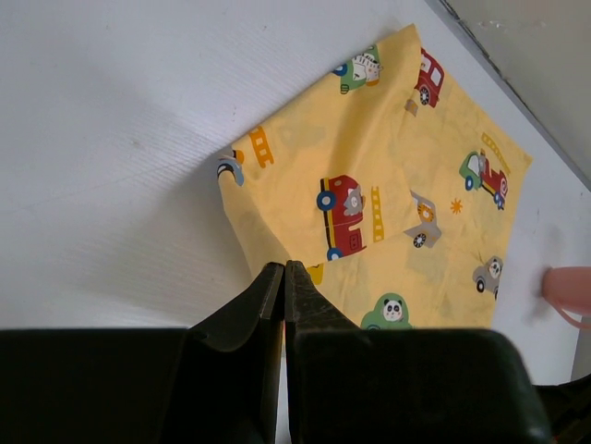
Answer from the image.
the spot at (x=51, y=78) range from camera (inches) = 8.7
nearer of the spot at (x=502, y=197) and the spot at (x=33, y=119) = spot at (x=33, y=119)
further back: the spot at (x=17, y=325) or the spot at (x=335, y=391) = spot at (x=17, y=325)
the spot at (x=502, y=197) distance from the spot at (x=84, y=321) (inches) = 20.9
